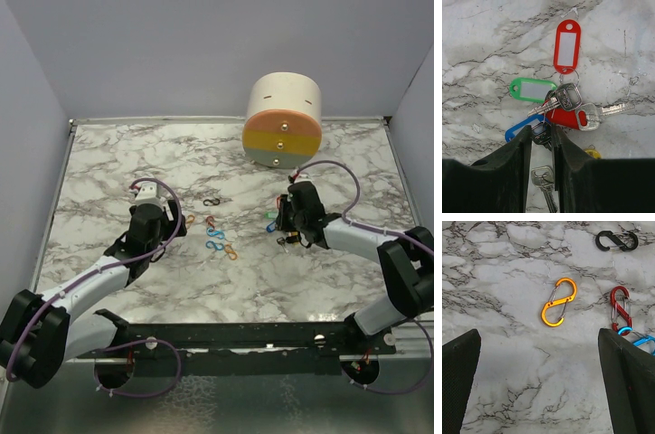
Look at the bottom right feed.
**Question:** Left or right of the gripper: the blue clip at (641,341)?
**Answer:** Right

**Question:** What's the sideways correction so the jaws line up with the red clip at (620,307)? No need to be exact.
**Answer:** Right 8cm

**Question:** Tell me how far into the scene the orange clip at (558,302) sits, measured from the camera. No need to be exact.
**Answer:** ~24cm

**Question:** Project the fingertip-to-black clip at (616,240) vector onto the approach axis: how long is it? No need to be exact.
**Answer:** ~14cm

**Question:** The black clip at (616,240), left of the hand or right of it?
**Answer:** Right

